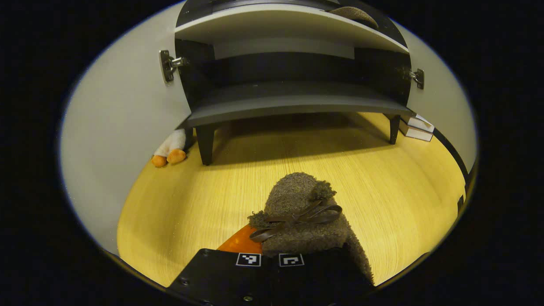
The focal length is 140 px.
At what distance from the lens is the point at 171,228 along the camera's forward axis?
6.72 inches

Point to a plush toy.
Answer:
(170,150)

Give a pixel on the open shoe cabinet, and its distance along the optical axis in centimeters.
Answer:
[293,106], 19.9 centimeters

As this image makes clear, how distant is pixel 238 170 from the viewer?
0.270m

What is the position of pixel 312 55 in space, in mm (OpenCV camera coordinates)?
(132, -361, 339)

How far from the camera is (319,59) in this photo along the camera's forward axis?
0.348m

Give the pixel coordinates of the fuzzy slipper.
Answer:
[304, 215]

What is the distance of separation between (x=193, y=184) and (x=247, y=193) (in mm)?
122

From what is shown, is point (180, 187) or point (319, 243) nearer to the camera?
point (319, 243)

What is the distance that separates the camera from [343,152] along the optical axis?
0.279 metres

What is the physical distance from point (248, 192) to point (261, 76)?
1.298 ft

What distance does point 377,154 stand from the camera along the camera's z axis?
0.260 meters

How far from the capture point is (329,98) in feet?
0.709

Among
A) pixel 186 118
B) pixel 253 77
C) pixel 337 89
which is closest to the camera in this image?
pixel 186 118

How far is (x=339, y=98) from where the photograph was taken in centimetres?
21.7

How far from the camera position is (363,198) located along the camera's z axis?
7.40 inches

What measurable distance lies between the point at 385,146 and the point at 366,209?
0.216 meters

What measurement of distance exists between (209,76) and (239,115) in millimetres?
278

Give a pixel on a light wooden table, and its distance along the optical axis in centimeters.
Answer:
(174, 215), 19.2 centimeters

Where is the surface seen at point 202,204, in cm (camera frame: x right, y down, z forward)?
(-12.4, 10.3, 21.4)

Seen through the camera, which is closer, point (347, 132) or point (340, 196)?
point (340, 196)
